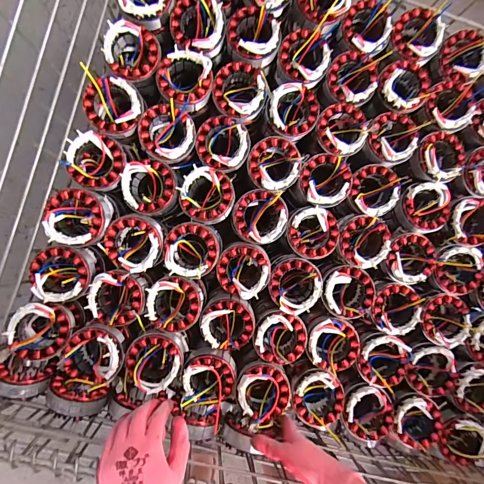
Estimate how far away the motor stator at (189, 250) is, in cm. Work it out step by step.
Edges: (163, 249), (221, 249)
Physical size: about 9.3 cm
Apparent size = 221 - 163 = 58 px
Focal length: about 320 px
Depth = focal length * physical size / apparent size = 320 * 9.3 / 58 = 51.3 cm
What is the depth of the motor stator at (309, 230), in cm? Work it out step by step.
Edges: (312, 206), (312, 259)
Physical size: about 9.2 cm
Apparent size = 259 - 206 = 53 px
Depth = focal length * physical size / apparent size = 320 * 9.2 / 53 = 55.5 cm
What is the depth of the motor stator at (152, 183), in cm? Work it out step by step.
Edges: (148, 158), (148, 215)
Physical size: about 9.1 cm
Apparent size = 215 - 158 = 57 px
Depth = focal length * physical size / apparent size = 320 * 9.1 / 57 = 51.1 cm
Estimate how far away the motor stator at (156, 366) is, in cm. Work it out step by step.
Edges: (153, 330), (153, 394)
Physical size: about 10.2 cm
Apparent size = 394 - 330 = 64 px
Depth = focal length * physical size / apparent size = 320 * 10.2 / 64 = 51.0 cm
